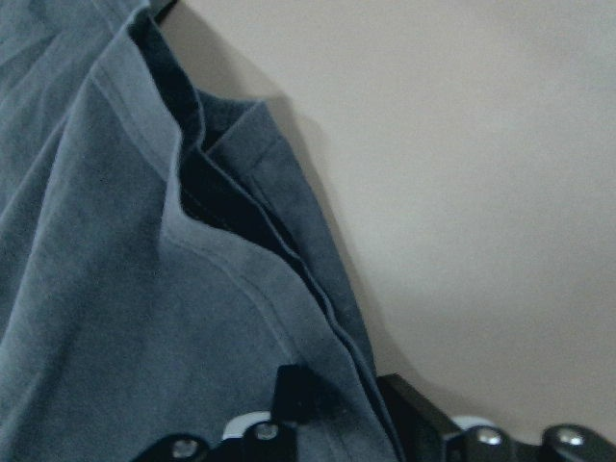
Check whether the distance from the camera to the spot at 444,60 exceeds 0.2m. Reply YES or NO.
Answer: NO.
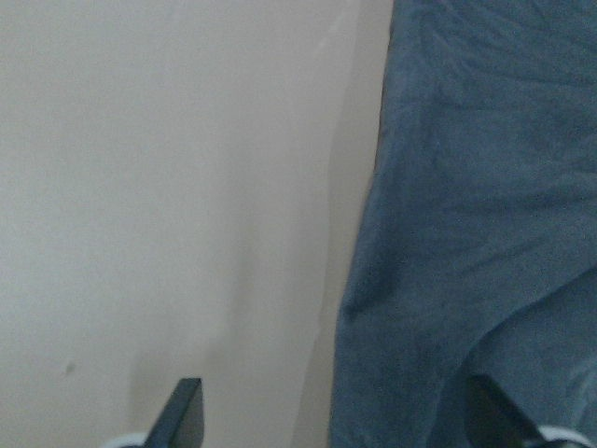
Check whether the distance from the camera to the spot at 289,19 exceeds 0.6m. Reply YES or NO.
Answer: NO.
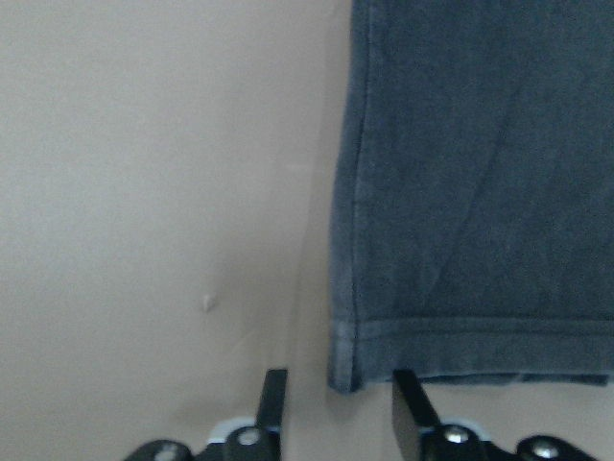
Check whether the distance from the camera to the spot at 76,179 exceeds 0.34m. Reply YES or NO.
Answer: NO.
